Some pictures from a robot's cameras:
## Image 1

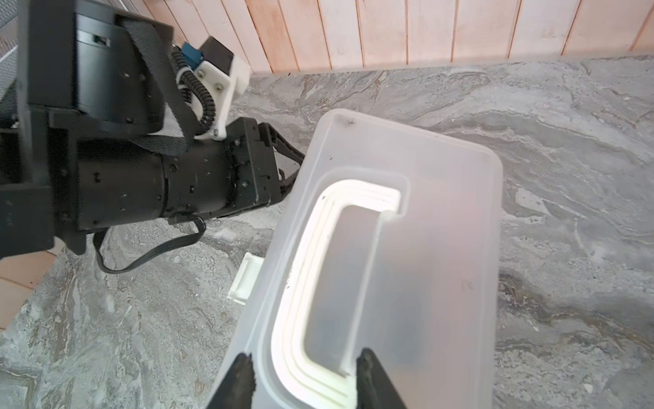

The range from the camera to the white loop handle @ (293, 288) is 13.2 centimeters.
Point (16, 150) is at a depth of 14.2 centimeters.
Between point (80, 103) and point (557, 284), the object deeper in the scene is point (557, 284).
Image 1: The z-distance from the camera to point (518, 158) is 37.3 centimeters.
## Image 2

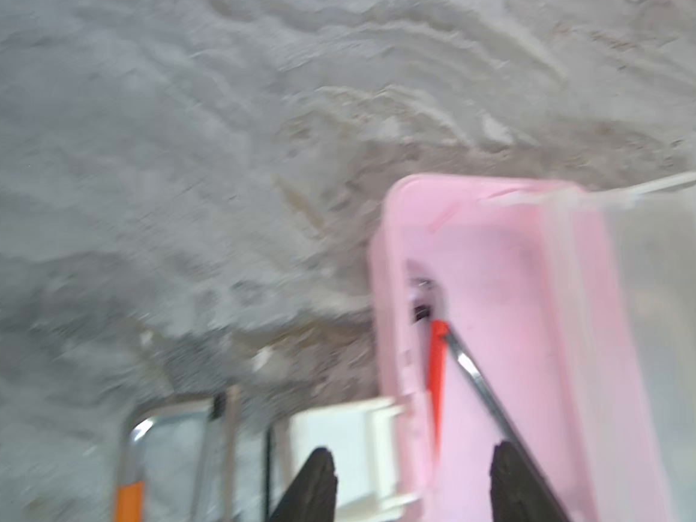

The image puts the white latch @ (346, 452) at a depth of 19.6 centimeters.
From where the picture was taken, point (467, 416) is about 26.9 centimeters away.
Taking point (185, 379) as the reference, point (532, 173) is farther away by 8.6 centimeters.
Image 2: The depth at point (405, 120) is 31.7 centimeters.
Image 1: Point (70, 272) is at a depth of 46.0 centimeters.
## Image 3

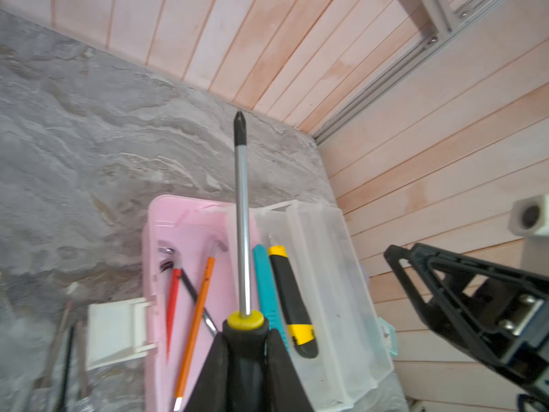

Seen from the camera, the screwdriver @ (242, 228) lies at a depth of 8.9 centimeters.
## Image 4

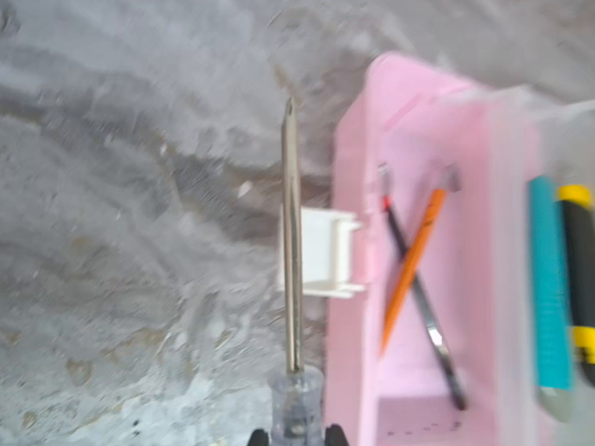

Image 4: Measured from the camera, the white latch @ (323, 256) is 20.0 centimeters away.
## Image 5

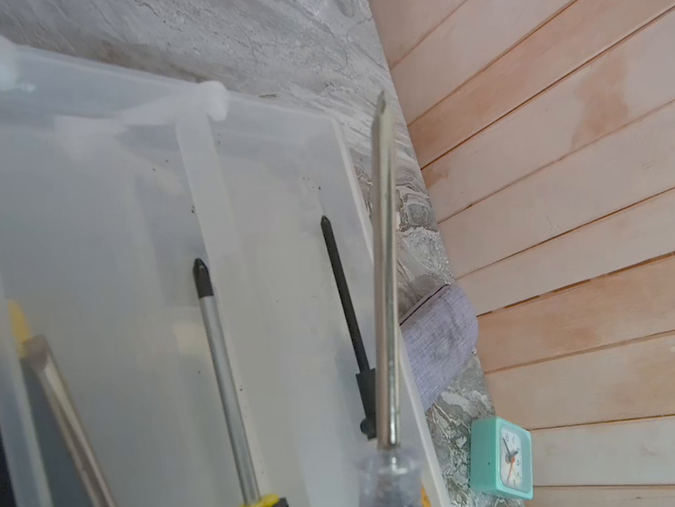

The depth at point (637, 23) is 37.4 centimeters.
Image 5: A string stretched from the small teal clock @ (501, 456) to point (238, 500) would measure 30.6 centimeters.
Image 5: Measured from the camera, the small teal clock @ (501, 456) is 36.2 centimeters away.
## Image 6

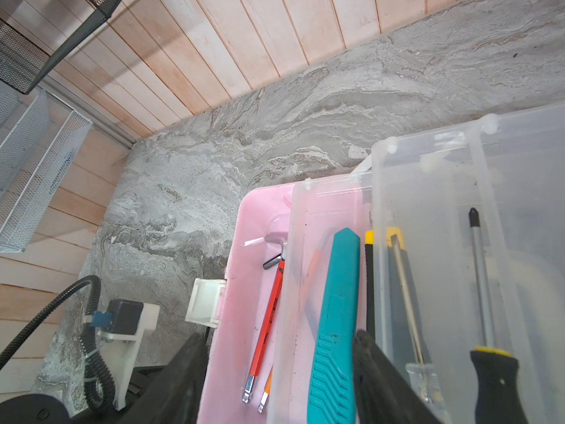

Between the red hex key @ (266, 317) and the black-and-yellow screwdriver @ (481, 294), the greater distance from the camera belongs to the red hex key.
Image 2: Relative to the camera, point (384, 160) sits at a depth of 30.5 centimeters.
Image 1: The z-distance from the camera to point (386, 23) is 49.2 centimeters.
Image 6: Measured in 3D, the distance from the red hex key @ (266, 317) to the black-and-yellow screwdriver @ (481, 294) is 22.1 centimeters.
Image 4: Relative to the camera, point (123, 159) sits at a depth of 23.1 centimeters.
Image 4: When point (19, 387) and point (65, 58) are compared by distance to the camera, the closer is point (19, 387).
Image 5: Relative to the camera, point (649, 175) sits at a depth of 37.2 centimeters.
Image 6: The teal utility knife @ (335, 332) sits 19.3 centimeters from the camera.
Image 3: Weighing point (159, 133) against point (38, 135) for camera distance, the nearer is point (38, 135).
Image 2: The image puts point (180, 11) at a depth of 29.8 centimeters.
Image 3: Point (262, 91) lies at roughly 60.9 centimeters from the camera.
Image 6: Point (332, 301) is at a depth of 20.4 centimeters.
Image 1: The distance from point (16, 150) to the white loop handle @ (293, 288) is 16.0 centimeters.
